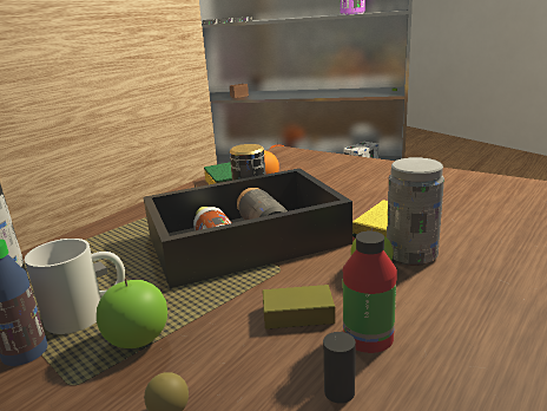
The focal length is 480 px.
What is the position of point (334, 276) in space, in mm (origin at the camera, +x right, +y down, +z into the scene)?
(88, 103, 696)

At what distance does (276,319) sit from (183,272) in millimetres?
175

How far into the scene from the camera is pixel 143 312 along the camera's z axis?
0.536 metres

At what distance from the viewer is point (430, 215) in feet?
2.224

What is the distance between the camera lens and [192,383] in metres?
0.510

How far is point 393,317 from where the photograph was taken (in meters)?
0.536

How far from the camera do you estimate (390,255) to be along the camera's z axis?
2.234ft

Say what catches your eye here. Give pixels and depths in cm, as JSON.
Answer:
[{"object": "block", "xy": [298, 306], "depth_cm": 58.5}]

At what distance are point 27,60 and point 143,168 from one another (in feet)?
1.328

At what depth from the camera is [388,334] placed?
53.7 cm

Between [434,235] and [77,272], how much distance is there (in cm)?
48.6

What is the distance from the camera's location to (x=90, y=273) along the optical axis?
0.607 m

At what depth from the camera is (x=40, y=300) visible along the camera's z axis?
0.590m

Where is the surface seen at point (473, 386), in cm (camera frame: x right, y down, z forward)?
(20.0, 18.1, 48.3)
